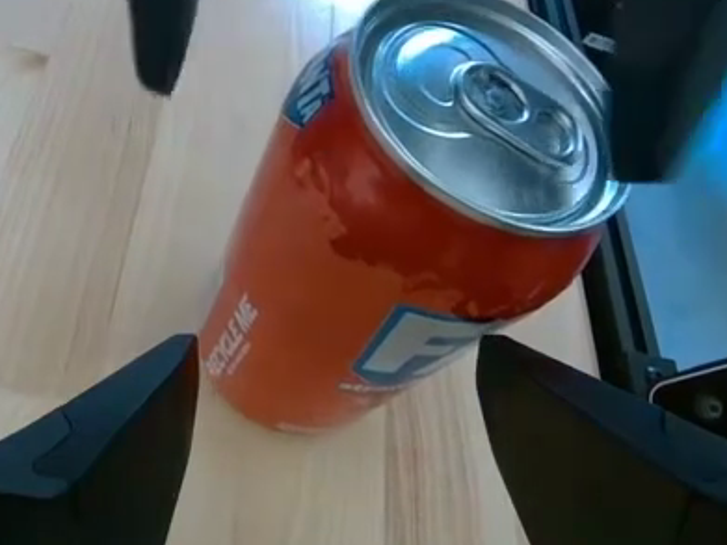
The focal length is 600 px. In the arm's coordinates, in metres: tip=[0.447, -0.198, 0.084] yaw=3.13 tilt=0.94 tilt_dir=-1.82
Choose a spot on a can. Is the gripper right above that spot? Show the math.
Can: pixel (434, 194)
Going straight down, the gripper lands at: (225, 464)
Gap right in the picture ≈ 0.005 m
Gap up in the picture ≈ 0.015 m
Picture right, in the arm's axes = (cos(yaw), sin(yaw)) = (cos(3.13), sin(3.13)) = (-1.000, 0.012)
Picture up, in the arm's axes = (-sin(yaw), cos(yaw)) = (-0.012, -1.000)
Move = gap right × picture right + gap up × picture up = 0.005 × (-1.000, 0.012) + 0.015 × (-0.012, -1.000) = (-0.005, -0.015) m
New position = tip + move = (0.447, -0.198) + (-0.005, -0.015) = (0.442, -0.213) m
Length of the move = √((-0.005)² + (-0.015)²) = 0.016 m
Lined up (within 0.02 m)? 0.016 < 0.02, so yes
